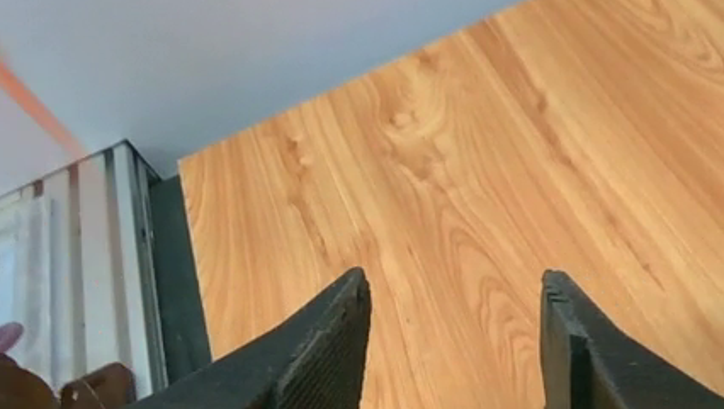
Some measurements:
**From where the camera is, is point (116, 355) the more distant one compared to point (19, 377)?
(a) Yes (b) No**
(a)

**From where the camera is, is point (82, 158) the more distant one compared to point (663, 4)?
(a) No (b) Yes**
(b)

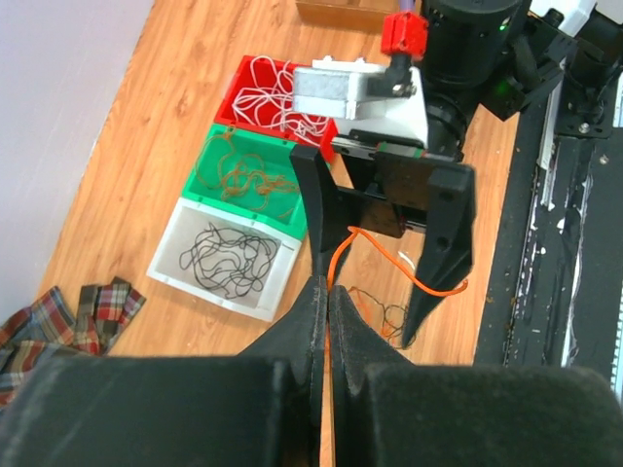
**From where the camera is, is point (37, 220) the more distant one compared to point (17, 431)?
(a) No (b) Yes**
(b)

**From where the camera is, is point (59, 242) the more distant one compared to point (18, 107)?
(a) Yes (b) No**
(a)

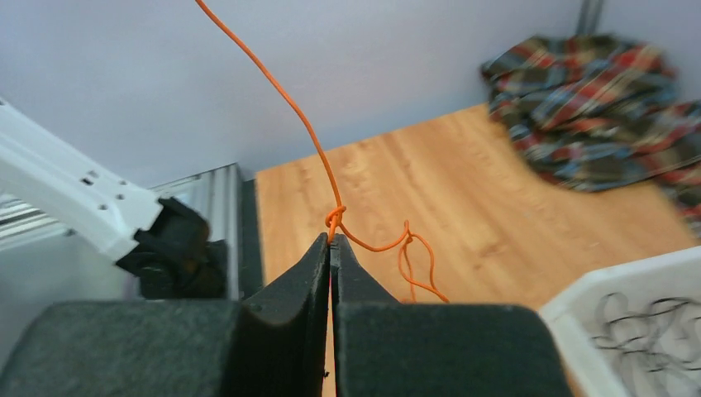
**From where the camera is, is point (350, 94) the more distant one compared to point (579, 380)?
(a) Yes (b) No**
(a)

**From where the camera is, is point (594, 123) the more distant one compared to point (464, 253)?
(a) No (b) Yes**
(b)

